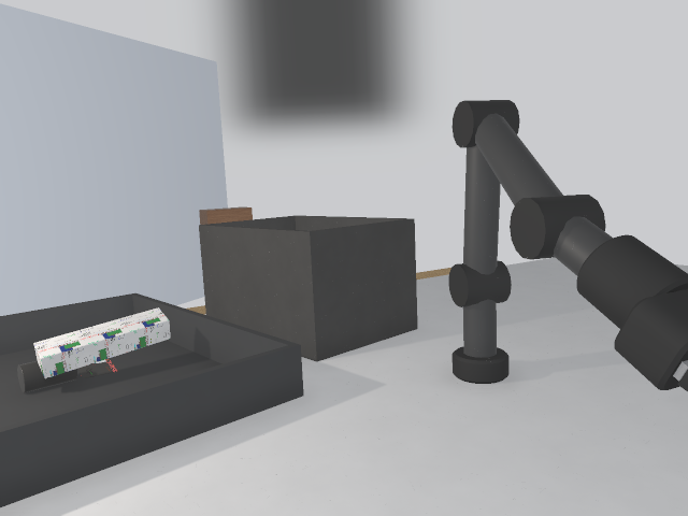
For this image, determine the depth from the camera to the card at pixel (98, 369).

Close to 932 millimeters.

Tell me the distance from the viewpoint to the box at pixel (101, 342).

About 848 millimeters from the camera.

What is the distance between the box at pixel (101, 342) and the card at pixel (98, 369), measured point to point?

Estimated: 110 millimeters.

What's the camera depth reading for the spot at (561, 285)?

About 1446 millimeters.

